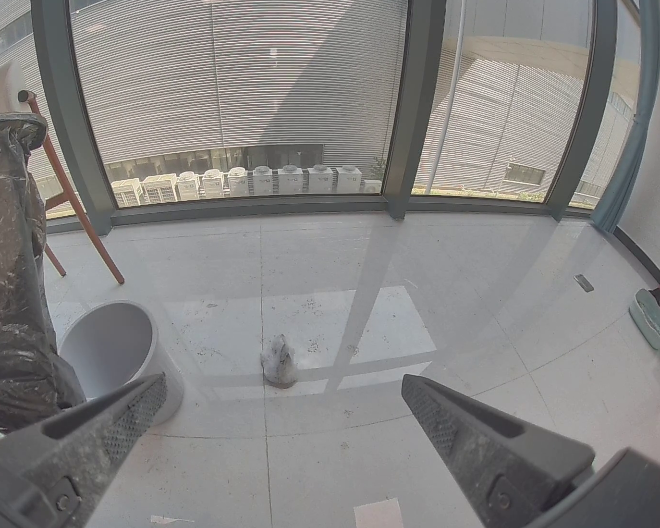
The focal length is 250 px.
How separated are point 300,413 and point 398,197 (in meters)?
0.99

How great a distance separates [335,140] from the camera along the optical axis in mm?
1068

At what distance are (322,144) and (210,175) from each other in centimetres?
54.1

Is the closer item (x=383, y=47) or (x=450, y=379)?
(x=450, y=379)

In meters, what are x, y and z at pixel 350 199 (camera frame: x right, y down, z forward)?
(0.108, -0.320, 1.222)

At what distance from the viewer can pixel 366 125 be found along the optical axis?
105.3 centimetres

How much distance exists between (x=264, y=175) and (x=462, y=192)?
1.15 meters

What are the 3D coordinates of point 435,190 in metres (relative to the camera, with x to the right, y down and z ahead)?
(0.606, -0.409, 1.355)

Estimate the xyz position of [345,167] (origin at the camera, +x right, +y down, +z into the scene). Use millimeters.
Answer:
(82, -466, 1168)

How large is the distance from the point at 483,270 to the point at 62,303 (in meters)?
1.67

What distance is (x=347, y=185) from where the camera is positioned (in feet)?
4.06

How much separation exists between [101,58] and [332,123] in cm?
104.1

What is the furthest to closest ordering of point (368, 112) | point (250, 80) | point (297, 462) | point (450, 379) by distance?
1. point (368, 112)
2. point (250, 80)
3. point (450, 379)
4. point (297, 462)

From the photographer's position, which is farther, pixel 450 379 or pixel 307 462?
pixel 450 379

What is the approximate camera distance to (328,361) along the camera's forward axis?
0.64 metres

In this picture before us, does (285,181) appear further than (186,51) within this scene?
Yes

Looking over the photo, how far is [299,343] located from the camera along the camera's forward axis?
67.3cm

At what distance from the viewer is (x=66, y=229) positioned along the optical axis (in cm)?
87.1

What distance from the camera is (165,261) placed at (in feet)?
2.73

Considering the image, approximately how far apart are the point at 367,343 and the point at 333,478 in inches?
14.19

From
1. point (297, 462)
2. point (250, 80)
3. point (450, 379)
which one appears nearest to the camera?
point (297, 462)

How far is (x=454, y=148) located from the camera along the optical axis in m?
1.20

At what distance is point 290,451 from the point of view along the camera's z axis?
459 mm
